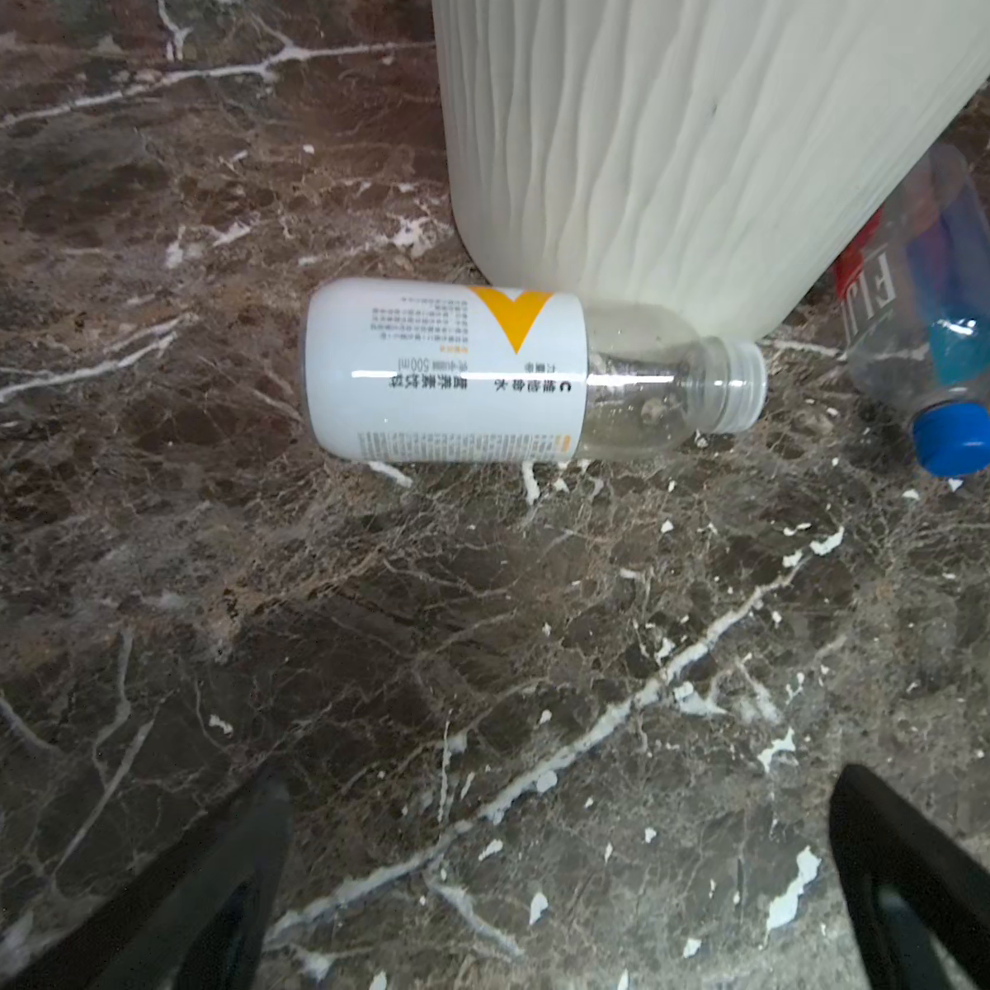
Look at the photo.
Operator question: is the white-labelled bottle seen at [448, 368] on the right of the gripper?
Options: No | Yes

No

How far away from the viewer does the white-labelled bottle seen at [448, 368] sit?
Options: 8.0 in | 12.0 in | 18.0 in

8.0 in

